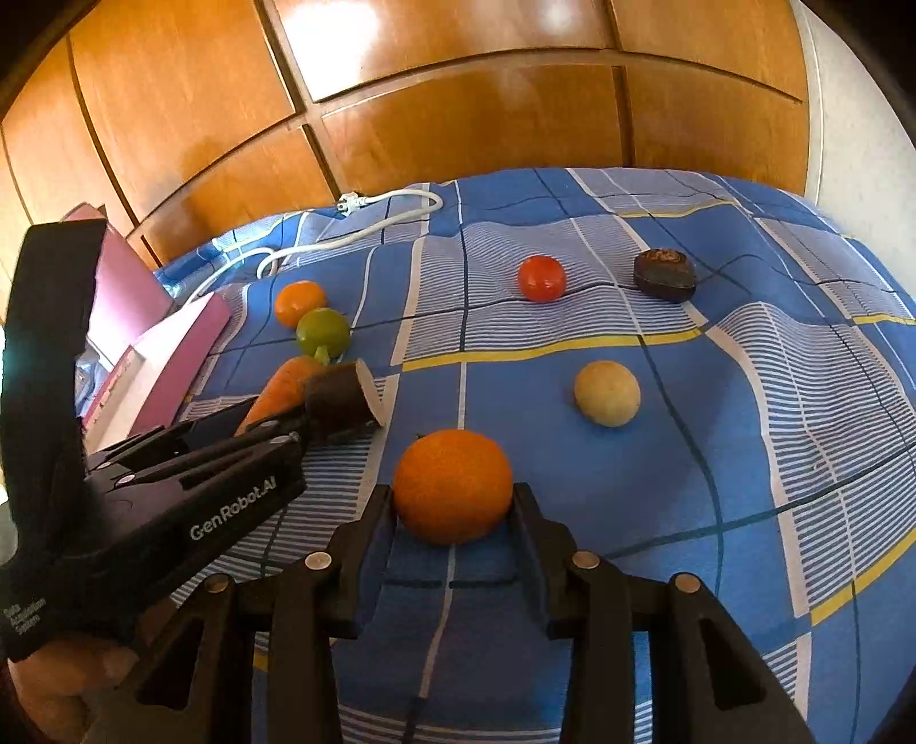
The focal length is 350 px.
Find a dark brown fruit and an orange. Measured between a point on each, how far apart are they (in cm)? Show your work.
Dark brown fruit: pixel (664, 275), depth: about 16.5 cm
Orange: pixel (453, 487), depth: about 10.1 cm
Difference across the image: about 15.5 cm
Depth difference = 16.5 - 10.1 = 6.4 cm
Total distance = sqrt(difference across the image^2 + depth difference^2) = sqrt(15.5^2 + 6.4^2) = 16.8 cm
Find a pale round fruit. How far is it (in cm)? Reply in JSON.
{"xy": [607, 394], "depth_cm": 12.4}
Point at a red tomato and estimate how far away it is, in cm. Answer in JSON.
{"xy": [541, 278], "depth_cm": 18.5}
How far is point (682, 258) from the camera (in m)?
0.164
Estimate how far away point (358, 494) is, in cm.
14.0
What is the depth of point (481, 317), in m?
0.198
